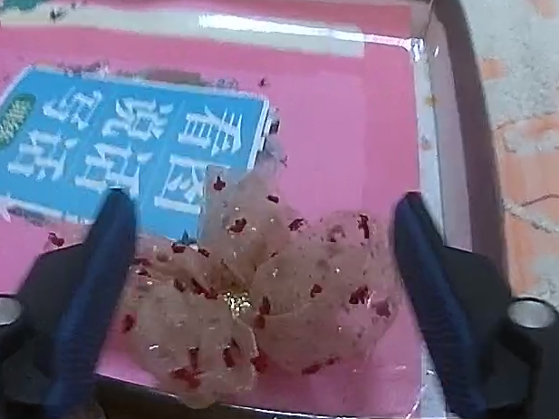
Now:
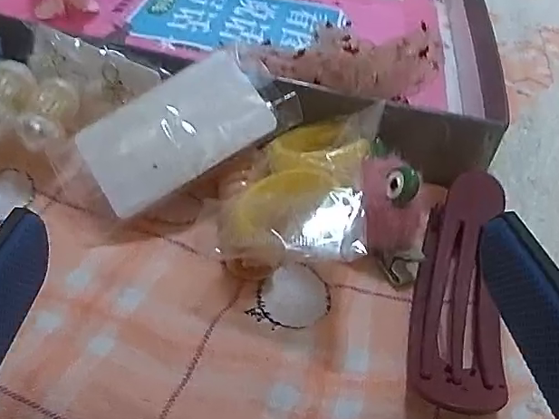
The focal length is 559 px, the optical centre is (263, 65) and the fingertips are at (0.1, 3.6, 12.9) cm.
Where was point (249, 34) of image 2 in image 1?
[118, 178]
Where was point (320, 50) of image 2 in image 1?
[207, 246]
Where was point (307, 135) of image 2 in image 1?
out of view
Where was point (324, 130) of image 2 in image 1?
out of view
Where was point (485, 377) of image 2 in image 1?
out of view
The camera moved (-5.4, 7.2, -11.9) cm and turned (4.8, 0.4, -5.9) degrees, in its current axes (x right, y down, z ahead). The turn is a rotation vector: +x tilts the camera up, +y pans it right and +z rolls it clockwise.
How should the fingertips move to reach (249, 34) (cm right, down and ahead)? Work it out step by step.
In image 1: (118, 178)
Lens distortion: small
Without the rotation = (118, 178) rotated by (-4.8, -0.4, 5.9) degrees = (97, 212)
Parallax in y = 212 - 34 = 178 px
Pixels from centre = 212 - 65 = 147 px
Depth = (focal length * move down - pixels from centre * move ahead) / parallax = (559 * 7.2 - 147 * (-11.9)) / 178 = (4024.8 - (-1749.3)) / 178 = 5774.1 / 178 = 32.4 cm
Right of the camera = (x - centre x) * depth / focal length = (249 - 263) * 32.4 / 559 = -0.8 cm
Down from the camera = (y - centre y) * depth / focal length = (34 - 65) * 32.4 / 559 = -1.8 cm
Offset = (right, down, depth) - fingertips = (-0.8, -1.8, 32.4) - (0.1, 3.6, 12.9) = (-0.9, -5.4, 19.5) cm
Between the fingers? no
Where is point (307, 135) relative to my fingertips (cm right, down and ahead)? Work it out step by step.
In image 1: out of view, so can't triangulate
Depth ~ 20.9 cm
Right of the camera = (x - centre x) * depth / focal length = (307 - 263) * 20.9 / 559 = 1.6 cm
Down from the camera = (y - centre y) * depth / focal length = (135 - 65) * 20.9 / 559 = 2.6 cm
Offset = (right, down, depth) - fingertips = (1.6, 2.6, 20.9) - (0.1, 3.6, 12.9) = (1.5, -1.0, 8.0) cm
Between the fingers? no
